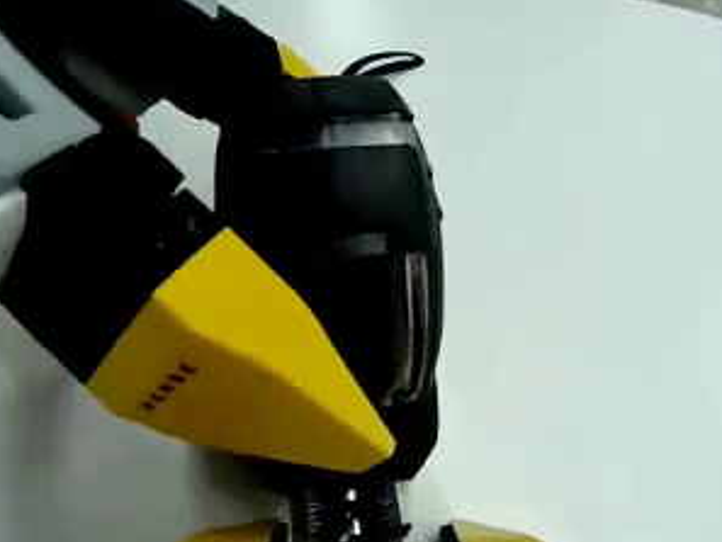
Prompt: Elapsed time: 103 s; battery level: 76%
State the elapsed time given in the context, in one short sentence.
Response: The elapsed time is 103 s.

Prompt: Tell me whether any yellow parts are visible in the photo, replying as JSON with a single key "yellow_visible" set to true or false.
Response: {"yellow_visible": true}

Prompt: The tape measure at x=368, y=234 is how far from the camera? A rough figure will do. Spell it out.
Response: Nine centimetres.

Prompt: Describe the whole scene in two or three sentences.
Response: A robot gripper with yellow fingers and dark joints is closing around a black object that looks like a small backpack with a loop at the top. Behind them is a plain, pale surface. More yellow and black parts show at the bottom edge of the view.

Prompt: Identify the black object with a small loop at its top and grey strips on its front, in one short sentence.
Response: It looks like a small black backpack or bag.

